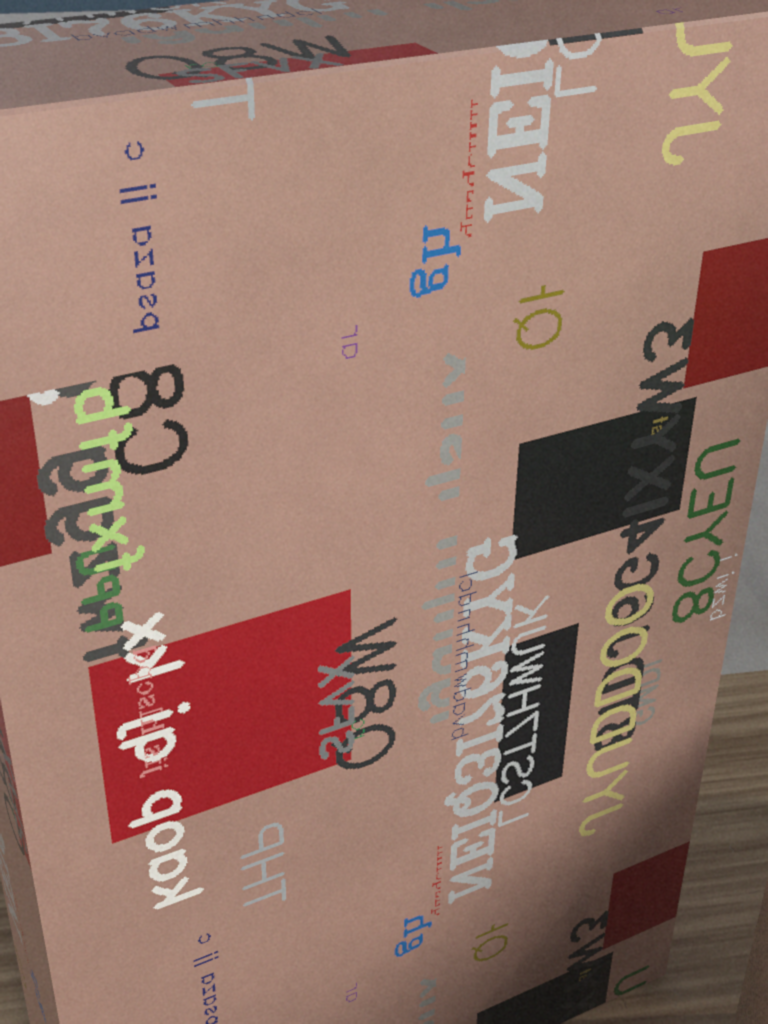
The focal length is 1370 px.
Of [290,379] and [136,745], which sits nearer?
[290,379]

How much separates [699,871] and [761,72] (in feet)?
0.95

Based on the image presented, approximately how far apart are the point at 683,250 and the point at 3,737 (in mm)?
170

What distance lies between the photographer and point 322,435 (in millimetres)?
266

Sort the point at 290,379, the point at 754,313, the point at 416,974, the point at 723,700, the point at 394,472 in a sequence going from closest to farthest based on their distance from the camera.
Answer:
the point at 290,379 → the point at 394,472 → the point at 754,313 → the point at 416,974 → the point at 723,700

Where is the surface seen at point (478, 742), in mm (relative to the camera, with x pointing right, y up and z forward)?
(23, -56, 334)

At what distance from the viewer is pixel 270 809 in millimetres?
310

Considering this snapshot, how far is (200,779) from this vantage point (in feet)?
0.97

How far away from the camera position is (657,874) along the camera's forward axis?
402 millimetres

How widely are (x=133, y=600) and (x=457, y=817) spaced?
0.12 meters

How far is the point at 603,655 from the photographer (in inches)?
13.39

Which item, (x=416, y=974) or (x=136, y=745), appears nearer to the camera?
(x=136, y=745)

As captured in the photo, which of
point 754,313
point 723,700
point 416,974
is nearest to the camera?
point 754,313

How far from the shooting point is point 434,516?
290mm

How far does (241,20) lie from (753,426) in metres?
0.15

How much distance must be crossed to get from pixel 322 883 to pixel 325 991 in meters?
0.04

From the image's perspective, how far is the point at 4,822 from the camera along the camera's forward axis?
1.022ft

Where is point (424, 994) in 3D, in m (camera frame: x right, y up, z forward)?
(0.011, -0.132, 0.375)

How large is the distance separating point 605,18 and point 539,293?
53mm

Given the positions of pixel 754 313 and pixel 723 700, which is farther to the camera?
pixel 723 700

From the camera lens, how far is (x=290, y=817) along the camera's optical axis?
315mm

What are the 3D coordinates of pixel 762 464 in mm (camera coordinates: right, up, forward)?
(548, 69, 1992)

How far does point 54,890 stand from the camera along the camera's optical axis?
0.29m
